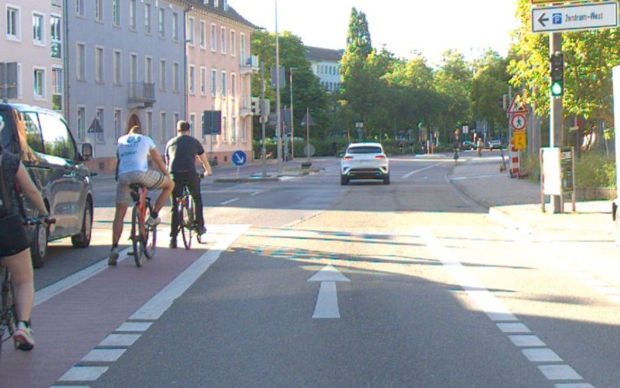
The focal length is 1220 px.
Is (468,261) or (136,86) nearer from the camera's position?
(468,261)

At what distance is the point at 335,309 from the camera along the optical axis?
11.8 m

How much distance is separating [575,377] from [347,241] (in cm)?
1172

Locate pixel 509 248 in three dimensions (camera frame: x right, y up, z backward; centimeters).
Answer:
(303, -79, -1847)

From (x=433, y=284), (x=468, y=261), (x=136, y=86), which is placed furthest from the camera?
(x=136, y=86)

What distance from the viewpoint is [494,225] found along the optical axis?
24.1 meters

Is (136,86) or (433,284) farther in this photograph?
(136,86)

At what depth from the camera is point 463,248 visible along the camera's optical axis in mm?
18357

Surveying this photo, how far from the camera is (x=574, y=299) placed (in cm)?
1250

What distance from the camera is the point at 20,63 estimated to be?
204ft

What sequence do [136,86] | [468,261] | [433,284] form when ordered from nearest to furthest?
[433,284] < [468,261] < [136,86]

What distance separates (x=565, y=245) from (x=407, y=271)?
4.12 meters

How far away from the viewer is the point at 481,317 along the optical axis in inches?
444

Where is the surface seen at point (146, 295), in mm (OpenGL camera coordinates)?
(-1679, -1004, -12967)

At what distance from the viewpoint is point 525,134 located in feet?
146

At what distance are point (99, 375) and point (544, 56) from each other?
2105cm

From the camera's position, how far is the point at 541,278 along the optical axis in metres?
14.5

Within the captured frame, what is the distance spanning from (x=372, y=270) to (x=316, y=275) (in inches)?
35.2

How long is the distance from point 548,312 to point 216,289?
3828 mm

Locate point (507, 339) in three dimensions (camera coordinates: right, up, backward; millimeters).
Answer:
(1615, -1138, -9946)

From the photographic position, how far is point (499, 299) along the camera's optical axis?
12555 mm

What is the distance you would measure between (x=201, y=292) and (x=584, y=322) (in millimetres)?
4316
